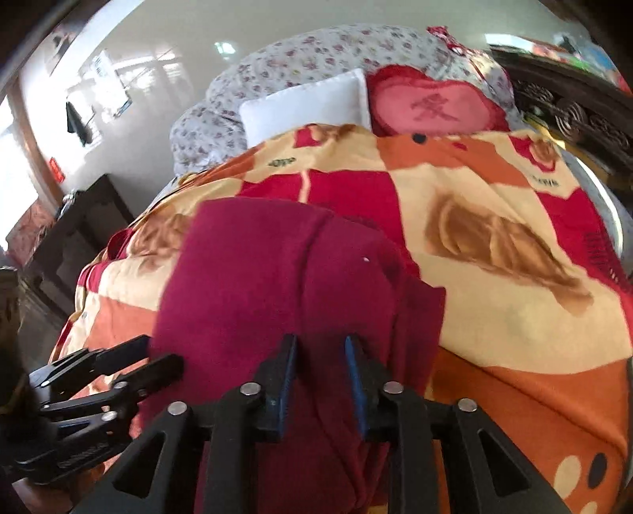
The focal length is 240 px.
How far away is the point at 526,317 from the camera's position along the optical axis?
139mm

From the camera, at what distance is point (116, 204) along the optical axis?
131.0cm

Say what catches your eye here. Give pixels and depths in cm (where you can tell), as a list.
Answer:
- dark cabinet (79, 237)
- garment (269, 285): 13.3 cm

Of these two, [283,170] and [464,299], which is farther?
[283,170]

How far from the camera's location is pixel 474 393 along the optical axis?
0.132 m

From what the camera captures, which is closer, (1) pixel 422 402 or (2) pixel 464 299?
(1) pixel 422 402

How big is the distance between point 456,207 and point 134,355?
355 mm

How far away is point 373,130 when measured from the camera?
1.987 ft

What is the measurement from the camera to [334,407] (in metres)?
0.098

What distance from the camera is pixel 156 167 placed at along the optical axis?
3.804 ft

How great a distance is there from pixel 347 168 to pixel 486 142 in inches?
11.76

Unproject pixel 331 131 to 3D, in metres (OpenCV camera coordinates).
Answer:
(0.026, -0.282, 0.401)

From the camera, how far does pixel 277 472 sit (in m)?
0.083

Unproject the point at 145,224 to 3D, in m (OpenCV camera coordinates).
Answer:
(-0.342, -0.110, 0.388)

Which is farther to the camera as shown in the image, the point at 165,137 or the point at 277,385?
the point at 165,137

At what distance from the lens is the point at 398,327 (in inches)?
5.34

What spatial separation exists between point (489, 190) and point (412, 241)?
0.499ft

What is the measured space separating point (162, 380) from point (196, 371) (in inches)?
0.92
